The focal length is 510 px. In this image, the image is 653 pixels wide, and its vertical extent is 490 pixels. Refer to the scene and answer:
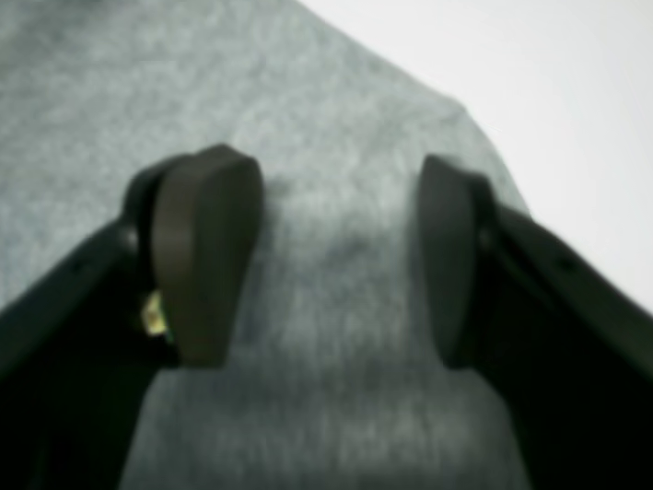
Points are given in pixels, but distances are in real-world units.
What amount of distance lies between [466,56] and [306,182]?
0.173 feet

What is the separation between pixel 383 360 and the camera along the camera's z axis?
0.366ft

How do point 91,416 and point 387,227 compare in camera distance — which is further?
point 387,227

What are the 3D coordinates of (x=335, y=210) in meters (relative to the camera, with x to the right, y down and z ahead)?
(0.002, -0.008, 0.117)

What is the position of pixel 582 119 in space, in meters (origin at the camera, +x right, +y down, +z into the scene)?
(0.062, -0.031, 0.121)

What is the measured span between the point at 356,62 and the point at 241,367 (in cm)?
7.8

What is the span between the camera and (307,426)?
0.11m

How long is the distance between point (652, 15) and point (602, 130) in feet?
0.12

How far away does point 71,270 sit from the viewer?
0.08 m

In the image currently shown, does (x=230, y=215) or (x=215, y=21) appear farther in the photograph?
(x=215, y=21)

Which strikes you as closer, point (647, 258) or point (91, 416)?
point (91, 416)

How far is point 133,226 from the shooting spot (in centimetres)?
7.8

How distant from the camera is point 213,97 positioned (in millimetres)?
126

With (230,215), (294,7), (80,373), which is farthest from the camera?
(294,7)

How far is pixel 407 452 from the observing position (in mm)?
108

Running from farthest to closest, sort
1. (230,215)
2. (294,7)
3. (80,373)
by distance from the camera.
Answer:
(294,7) > (230,215) > (80,373)

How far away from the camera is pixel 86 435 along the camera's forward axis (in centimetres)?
7.3

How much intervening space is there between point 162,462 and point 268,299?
0.04m

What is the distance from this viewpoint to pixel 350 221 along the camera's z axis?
11.6 centimetres

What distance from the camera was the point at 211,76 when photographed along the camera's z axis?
127 millimetres

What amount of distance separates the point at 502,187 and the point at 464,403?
0.160 ft

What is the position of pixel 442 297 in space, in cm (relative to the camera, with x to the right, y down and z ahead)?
(2.1, 1.0, 9.3)

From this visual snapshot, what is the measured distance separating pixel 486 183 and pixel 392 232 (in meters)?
0.03
